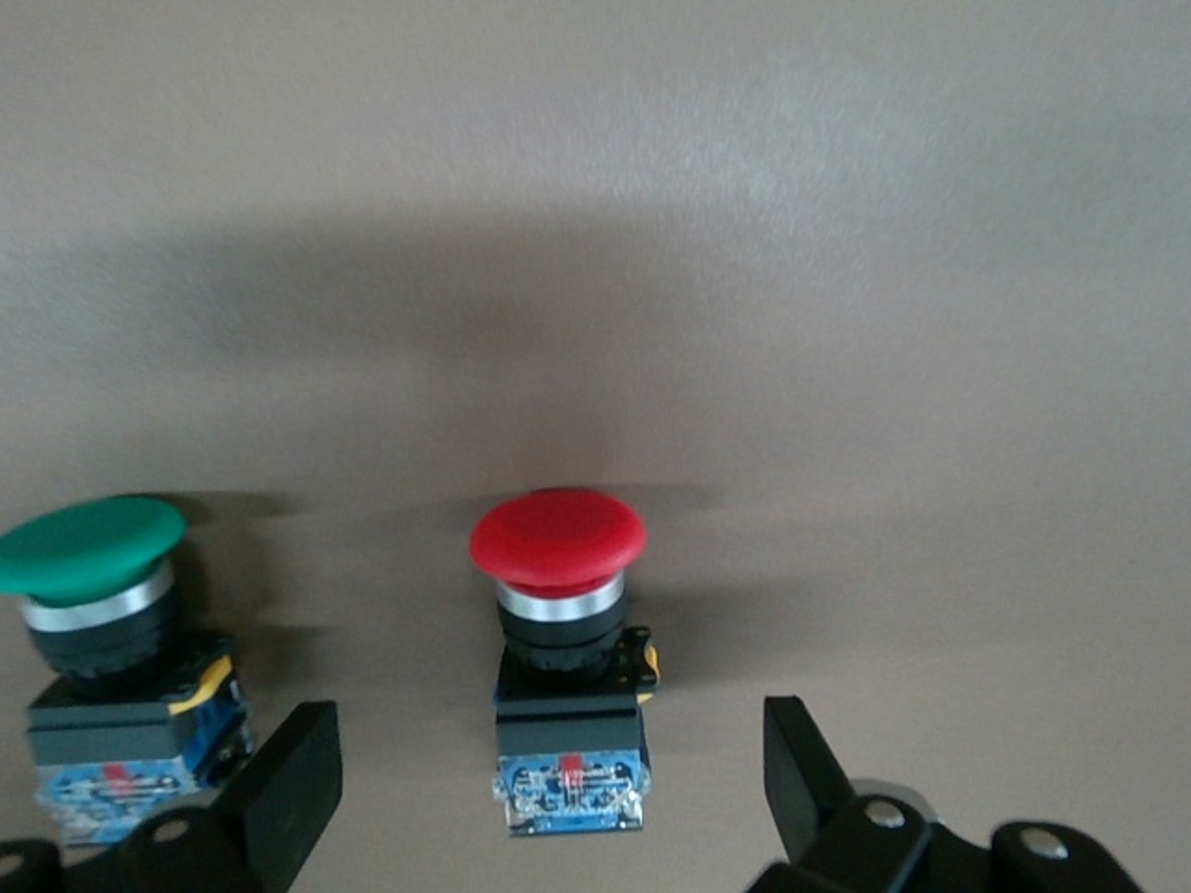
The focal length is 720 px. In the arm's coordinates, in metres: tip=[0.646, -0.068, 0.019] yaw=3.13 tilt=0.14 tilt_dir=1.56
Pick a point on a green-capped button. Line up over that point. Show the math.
Green-capped button: pixel (80, 553)
Where the gripper would land: (552, 706)
Offset right in the image ≈ -0.102 m
Offset up in the image ≈ 0.039 m
Image right, in the arm's axes = (cos(yaw), sin(yaw)) = (cos(3.13), sin(3.13)) = (-1.000, 0.012)
Image up, in the arm's axes = (-sin(yaw), cos(yaw)) = (-0.012, -1.000)
Move = offset right × image right + offset up × image up = -0.102 × (-1.000, 0.012) + 0.039 × (-0.012, -1.000) = (0.102, -0.040) m
Target = tip + move = (0.646, -0.068) + (0.102, -0.040) = (0.748, -0.108) m
Length of the move = √(0.102² + (-0.040)²) = 0.110 m
Already lined up (within 0.02 m)? 0.110 ≥ 0.02, so no
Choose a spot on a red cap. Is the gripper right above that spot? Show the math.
Red cap: pixel (555, 544)
Where the gripper would land: (552, 706)
Offset right in the image ≈ 0.002 m
Offset up in the image ≈ 0.039 m
Image right, in the arm's axes = (cos(yaw), sin(yaw)) = (cos(3.13), sin(3.13)) = (-1.000, 0.012)
Image up, in the arm's axes = (-sin(yaw), cos(yaw)) = (-0.012, -1.000)
Move = offset right × image right + offset up × image up = 0.002 × (-1.000, 0.012) + 0.039 × (-0.012, -1.000) = (-0.002, -0.039) m
Target = tip + move = (0.646, -0.068) + (-0.002, -0.039) = (0.644, -0.107) m
Length of the move = √((-0.002)² + (-0.039)²) = 0.039 m
Lined up (within 0.02 m)? 0.039 ≥ 0.02, so no
